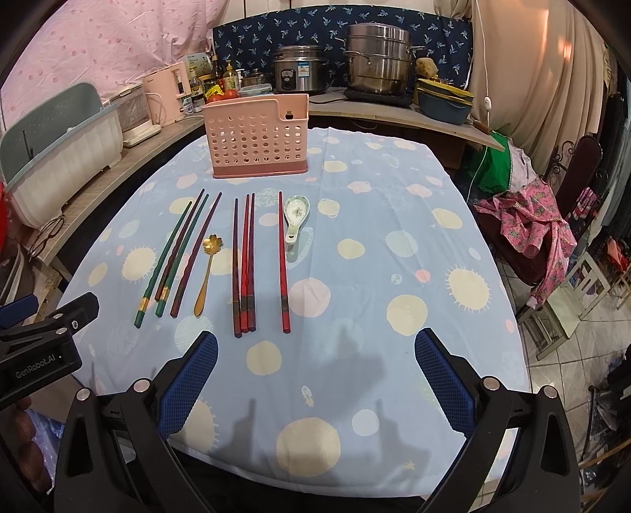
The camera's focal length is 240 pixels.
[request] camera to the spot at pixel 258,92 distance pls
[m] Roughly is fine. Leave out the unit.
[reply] 0.83
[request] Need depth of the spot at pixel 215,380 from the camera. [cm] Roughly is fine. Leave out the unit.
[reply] 19
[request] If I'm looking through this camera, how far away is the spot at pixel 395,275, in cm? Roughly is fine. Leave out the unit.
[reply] 27
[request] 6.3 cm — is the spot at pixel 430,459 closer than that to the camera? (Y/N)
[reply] N
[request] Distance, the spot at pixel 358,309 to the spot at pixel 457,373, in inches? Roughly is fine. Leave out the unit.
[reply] 7
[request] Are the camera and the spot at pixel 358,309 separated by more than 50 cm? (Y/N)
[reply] N
